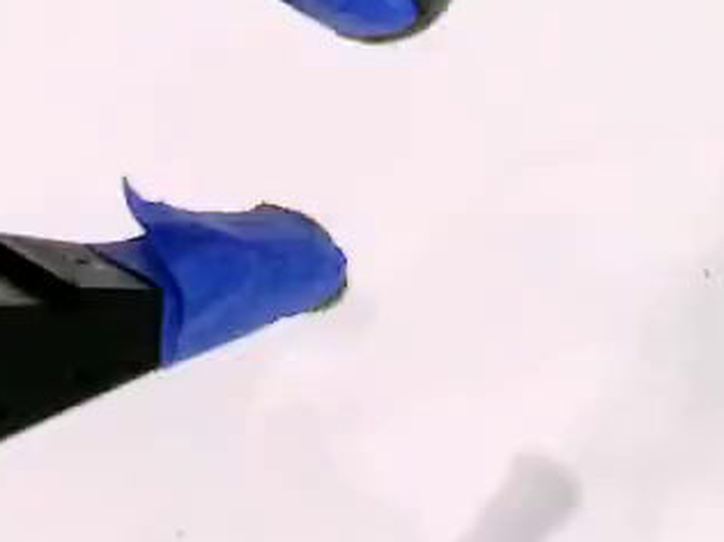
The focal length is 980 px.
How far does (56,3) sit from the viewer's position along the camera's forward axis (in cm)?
41.4

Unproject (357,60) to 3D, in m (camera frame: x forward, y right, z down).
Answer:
(0.290, -0.001, -0.068)

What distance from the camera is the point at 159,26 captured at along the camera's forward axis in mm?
361

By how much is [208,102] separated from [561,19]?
0.126 meters

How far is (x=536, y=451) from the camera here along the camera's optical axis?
0.207 m

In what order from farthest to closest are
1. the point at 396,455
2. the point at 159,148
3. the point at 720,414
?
1. the point at 159,148
2. the point at 396,455
3. the point at 720,414

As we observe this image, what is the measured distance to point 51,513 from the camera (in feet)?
0.951

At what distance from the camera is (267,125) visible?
0.995ft

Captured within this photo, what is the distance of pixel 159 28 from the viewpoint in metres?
0.361

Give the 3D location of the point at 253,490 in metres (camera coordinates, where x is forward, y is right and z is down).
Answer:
(0.249, -0.027, 0.060)

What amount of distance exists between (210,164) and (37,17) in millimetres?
157

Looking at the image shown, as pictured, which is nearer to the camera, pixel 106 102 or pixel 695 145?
pixel 695 145

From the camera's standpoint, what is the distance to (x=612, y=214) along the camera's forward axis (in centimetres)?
21.8

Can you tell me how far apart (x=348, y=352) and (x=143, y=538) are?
0.078 meters

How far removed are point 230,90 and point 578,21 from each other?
12.2cm

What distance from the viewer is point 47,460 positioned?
0.301 metres

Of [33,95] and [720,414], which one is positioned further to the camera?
[33,95]

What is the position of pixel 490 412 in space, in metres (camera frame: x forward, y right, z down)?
(0.217, 0.029, 0.035)

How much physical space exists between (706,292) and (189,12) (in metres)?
0.228

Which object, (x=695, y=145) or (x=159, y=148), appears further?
(x=159, y=148)

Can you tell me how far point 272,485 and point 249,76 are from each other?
0.480 feet

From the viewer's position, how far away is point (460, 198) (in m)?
0.247

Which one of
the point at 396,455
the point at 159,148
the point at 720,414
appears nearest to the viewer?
the point at 720,414
